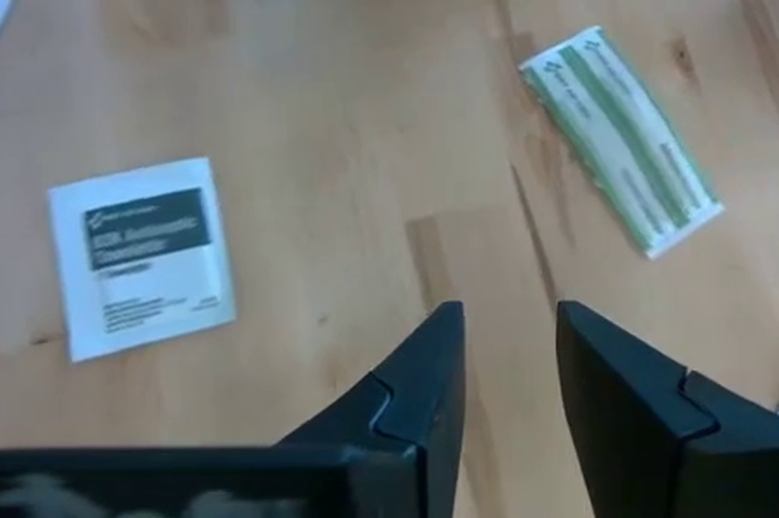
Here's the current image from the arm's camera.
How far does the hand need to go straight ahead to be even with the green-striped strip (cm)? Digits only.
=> 11.7
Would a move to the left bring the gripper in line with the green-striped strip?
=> nope
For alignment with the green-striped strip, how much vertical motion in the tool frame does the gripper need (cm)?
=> 1.6 up
